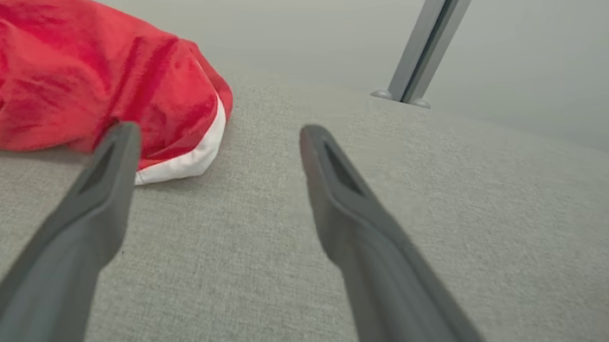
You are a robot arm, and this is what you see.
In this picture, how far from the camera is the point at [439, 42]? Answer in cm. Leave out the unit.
74.8
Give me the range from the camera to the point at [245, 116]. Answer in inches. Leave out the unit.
14.2
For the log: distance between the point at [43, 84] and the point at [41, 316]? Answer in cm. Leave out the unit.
21.8
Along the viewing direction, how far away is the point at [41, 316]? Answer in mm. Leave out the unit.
61
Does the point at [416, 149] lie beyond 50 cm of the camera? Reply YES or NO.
NO
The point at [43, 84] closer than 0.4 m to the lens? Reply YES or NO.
YES
